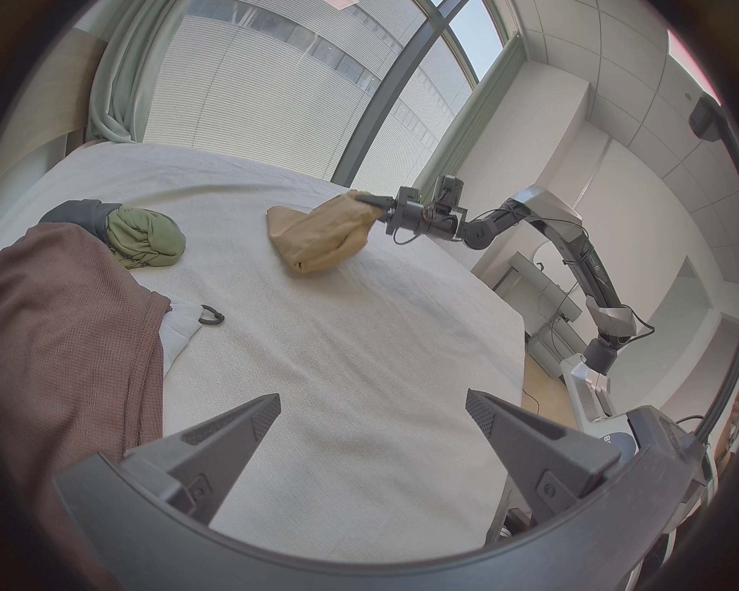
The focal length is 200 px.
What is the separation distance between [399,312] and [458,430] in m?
0.226

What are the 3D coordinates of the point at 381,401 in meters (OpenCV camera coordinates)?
(0.014, 0.121, 0.212)

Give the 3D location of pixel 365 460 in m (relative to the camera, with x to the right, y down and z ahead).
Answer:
(-0.003, 0.152, 0.150)

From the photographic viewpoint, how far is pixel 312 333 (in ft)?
0.789

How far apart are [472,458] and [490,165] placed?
2.329 meters

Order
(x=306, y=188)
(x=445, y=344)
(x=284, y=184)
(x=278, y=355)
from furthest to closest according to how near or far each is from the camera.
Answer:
(x=306, y=188), (x=284, y=184), (x=445, y=344), (x=278, y=355)

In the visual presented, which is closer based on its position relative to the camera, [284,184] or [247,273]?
[247,273]

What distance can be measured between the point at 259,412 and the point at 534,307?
2894 mm

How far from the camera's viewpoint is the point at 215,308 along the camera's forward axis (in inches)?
7.49

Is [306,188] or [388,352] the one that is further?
[306,188]

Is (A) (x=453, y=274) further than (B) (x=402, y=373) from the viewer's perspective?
Yes

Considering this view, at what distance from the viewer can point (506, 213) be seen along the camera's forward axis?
359 millimetres

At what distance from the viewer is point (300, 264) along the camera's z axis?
29.7 centimetres

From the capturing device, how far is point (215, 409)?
0.123 meters

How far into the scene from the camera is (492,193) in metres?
1.640

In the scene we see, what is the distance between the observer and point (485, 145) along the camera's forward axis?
1.564m

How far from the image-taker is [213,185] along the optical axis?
387 mm

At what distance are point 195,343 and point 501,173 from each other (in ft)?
7.802

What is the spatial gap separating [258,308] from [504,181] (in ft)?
7.452

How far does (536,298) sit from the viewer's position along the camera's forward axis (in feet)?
6.609

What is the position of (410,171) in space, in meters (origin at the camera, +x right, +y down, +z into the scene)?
(0.382, -1.170, 1.658)

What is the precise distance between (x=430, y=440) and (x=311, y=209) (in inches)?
24.17

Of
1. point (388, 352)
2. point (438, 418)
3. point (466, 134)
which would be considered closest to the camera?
point (438, 418)
